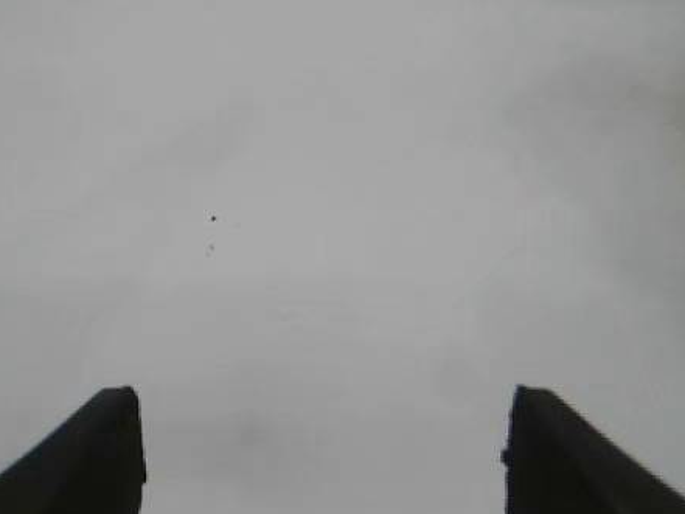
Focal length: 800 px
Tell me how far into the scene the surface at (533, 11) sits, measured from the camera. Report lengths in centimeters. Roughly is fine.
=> It's about 51 centimeters away.
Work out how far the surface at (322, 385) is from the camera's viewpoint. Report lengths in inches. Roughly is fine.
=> It's about 14 inches away.
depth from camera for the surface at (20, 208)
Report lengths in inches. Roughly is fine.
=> About 17 inches from the camera.
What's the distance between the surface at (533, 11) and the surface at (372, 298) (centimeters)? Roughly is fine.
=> I'd say 24 centimeters.
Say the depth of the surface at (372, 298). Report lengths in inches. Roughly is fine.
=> Estimated at 15 inches.
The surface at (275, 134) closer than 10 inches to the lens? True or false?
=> False.
